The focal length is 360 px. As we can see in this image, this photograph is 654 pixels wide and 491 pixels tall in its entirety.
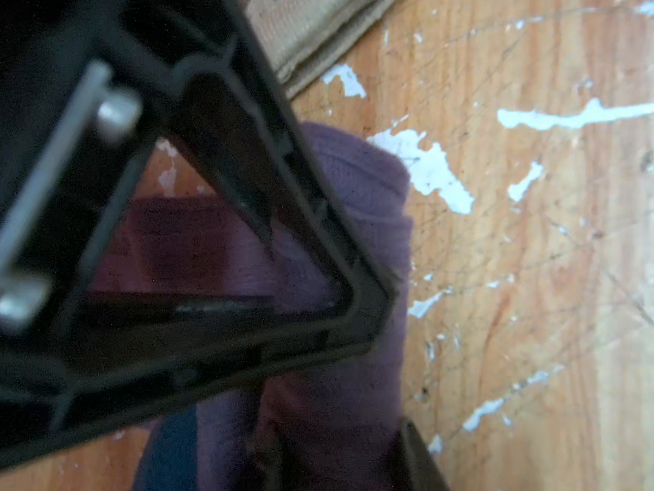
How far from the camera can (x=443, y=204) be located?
102 mm

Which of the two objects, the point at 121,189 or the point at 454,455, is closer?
the point at 121,189

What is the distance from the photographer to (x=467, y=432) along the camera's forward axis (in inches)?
3.95

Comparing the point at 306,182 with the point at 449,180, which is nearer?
the point at 306,182

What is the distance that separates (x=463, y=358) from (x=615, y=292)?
0.128ft

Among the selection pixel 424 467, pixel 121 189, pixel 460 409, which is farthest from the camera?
pixel 460 409

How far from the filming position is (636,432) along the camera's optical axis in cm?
8.5

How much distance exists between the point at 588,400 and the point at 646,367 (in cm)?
1.4

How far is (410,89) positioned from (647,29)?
0.183ft

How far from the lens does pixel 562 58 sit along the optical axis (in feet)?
0.293

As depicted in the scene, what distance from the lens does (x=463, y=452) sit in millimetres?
101

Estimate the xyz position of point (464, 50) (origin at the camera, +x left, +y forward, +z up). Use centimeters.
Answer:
(-3.9, 9.9, 5.1)

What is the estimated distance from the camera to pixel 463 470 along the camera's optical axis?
0.101 meters

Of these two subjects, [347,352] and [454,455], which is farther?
[454,455]

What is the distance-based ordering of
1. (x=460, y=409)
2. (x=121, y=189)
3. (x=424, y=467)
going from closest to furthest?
(x=121, y=189), (x=424, y=467), (x=460, y=409)

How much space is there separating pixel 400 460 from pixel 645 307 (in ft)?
0.214

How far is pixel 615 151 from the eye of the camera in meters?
0.085

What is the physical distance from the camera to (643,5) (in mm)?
82

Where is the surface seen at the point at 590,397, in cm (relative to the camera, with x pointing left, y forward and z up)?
(-6.4, 8.8, -3.4)

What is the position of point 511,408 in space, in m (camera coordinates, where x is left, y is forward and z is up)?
(-0.048, 0.096, -0.039)

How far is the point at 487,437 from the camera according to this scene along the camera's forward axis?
98mm

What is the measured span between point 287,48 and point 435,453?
0.117 meters
